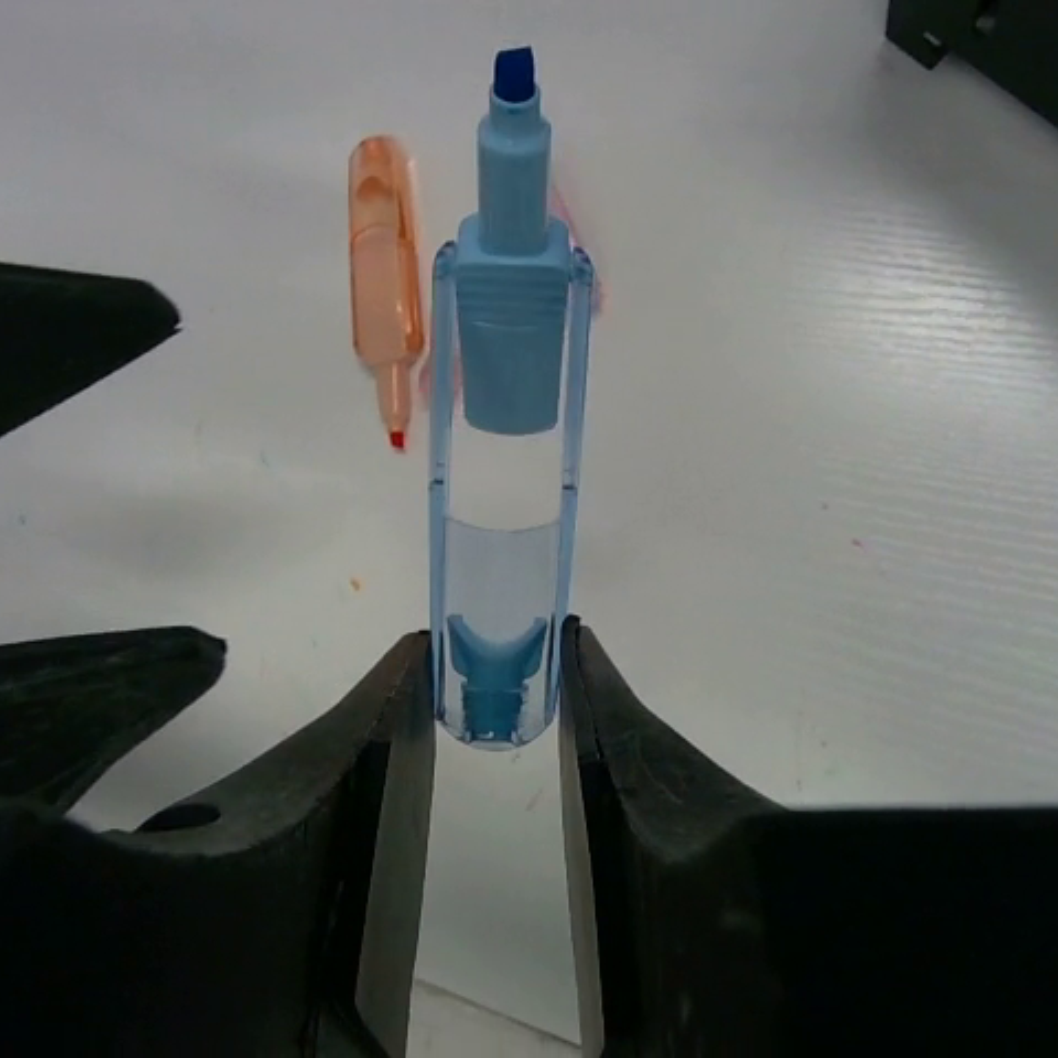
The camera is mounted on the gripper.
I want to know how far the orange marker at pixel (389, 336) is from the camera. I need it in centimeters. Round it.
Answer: Depth: 32 centimeters.
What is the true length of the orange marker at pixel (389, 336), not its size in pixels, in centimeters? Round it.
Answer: I'd guess 12 centimeters.
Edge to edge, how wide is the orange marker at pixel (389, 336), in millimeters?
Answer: The orange marker at pixel (389, 336): about 26 millimeters.
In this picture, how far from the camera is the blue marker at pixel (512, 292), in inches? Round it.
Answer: That's 5 inches.
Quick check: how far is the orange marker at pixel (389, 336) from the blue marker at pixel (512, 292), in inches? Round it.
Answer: I'd say 8 inches.
